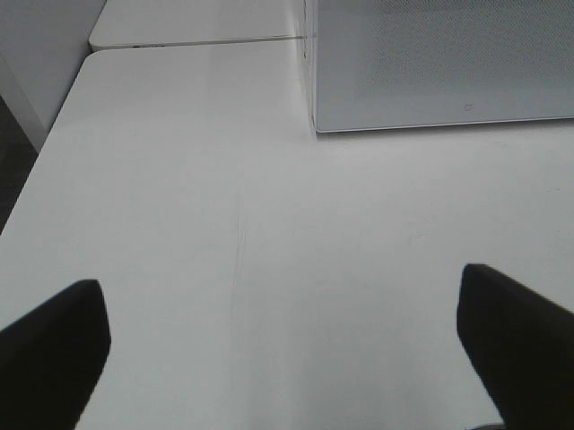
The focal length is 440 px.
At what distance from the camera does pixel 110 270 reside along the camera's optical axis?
43.7cm

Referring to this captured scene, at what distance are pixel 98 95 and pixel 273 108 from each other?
26.0 cm

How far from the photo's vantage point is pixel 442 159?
0.51 m

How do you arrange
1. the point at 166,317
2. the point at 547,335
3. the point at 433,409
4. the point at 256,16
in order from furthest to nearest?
the point at 256,16 > the point at 166,317 > the point at 433,409 > the point at 547,335

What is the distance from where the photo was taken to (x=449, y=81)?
0.49 meters

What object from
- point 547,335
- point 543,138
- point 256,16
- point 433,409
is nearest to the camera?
point 547,335

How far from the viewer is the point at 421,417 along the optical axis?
0.33 m

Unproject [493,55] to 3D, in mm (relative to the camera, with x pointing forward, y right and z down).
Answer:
(466, 217, -146)

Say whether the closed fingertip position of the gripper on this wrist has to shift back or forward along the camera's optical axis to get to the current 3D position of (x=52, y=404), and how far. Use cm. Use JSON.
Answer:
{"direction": "back", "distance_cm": 2.6}

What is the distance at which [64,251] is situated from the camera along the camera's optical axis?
0.46m

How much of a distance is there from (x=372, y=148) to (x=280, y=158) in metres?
0.11

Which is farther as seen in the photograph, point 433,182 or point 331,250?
point 433,182

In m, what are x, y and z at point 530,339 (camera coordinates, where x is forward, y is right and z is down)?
(0.091, 0.050, 0.030)

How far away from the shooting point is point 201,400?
34.8 centimetres

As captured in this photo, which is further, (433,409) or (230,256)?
(230,256)

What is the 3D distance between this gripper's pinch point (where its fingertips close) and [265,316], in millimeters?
283

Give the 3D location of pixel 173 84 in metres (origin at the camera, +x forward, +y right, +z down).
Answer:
(0.651, -0.164, -0.162)

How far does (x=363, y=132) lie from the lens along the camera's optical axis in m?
0.55

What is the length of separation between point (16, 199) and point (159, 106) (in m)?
0.21

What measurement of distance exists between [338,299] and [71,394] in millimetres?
318

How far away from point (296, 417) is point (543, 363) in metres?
0.29

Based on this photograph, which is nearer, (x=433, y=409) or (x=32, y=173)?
(x=433, y=409)

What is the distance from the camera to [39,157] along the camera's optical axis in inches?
21.97

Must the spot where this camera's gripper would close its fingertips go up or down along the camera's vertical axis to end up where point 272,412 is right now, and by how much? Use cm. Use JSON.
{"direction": "down", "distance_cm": 13.4}

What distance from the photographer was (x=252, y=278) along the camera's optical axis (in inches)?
16.56

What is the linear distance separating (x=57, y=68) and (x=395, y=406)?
0.61 meters

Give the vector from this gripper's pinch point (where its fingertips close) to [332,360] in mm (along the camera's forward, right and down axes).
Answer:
(243, 38, 103)
